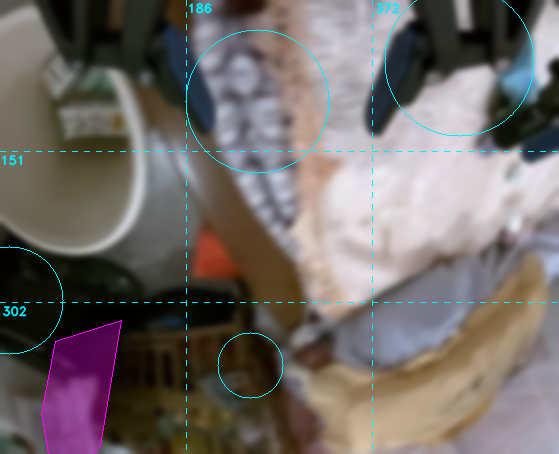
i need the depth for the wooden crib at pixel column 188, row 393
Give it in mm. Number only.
785

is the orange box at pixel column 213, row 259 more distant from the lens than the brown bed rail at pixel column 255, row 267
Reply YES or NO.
YES.

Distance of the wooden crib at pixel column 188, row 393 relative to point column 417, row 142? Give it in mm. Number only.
1036

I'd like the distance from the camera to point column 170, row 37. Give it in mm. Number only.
57

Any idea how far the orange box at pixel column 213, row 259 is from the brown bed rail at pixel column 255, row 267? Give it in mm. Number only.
542

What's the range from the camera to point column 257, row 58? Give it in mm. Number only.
129

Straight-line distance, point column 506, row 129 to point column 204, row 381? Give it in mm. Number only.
1011

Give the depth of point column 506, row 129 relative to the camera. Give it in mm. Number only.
103

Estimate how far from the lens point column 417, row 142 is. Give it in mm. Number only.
214

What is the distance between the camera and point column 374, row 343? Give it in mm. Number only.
374

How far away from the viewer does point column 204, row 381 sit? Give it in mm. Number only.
786

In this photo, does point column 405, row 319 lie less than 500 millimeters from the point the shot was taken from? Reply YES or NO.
YES.

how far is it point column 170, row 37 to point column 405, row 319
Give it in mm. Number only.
434

